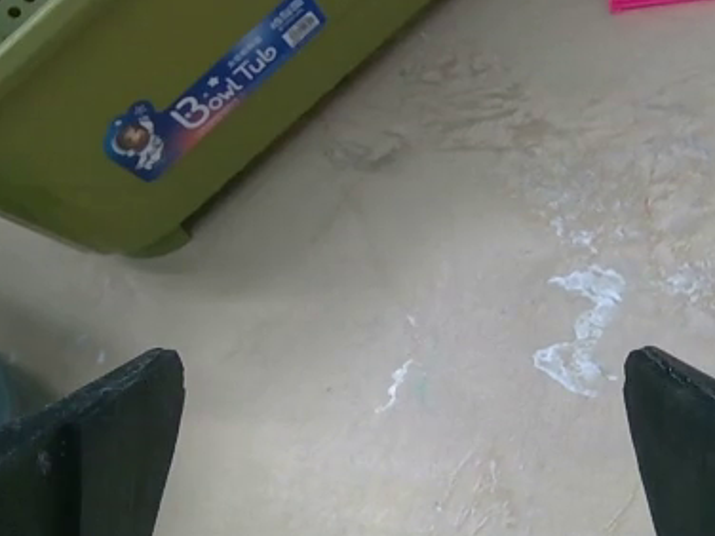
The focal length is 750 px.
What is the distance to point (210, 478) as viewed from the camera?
1.249ft

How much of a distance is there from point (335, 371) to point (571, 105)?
17.7 centimetres

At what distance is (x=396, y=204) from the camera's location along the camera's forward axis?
0.392 m

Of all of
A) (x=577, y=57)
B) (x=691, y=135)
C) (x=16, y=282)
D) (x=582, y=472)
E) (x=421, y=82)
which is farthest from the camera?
(x=16, y=282)

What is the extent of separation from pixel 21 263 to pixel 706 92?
1.382ft

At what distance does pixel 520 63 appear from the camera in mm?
390

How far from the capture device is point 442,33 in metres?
0.419

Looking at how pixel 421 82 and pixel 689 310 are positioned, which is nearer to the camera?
pixel 689 310

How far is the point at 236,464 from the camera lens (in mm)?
377

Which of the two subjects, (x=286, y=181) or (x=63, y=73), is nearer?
(x=63, y=73)

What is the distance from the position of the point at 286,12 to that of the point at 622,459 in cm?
24.9

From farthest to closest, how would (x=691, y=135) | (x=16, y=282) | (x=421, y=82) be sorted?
1. (x=16, y=282)
2. (x=421, y=82)
3. (x=691, y=135)

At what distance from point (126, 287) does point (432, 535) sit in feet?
0.780

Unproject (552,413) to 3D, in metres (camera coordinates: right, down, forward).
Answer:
(0.085, 0.063, 0.318)

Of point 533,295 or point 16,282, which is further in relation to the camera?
point 16,282

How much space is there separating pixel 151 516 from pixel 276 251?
0.286m

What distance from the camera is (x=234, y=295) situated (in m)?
0.415

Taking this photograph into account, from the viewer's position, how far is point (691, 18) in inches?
14.05

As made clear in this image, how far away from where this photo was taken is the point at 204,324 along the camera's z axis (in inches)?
16.43

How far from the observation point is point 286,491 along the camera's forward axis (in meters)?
0.360

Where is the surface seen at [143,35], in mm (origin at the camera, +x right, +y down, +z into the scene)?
(-88, -96, 317)

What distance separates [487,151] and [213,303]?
0.171 m

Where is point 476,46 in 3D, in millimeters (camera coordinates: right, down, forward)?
(65, -121, 406)
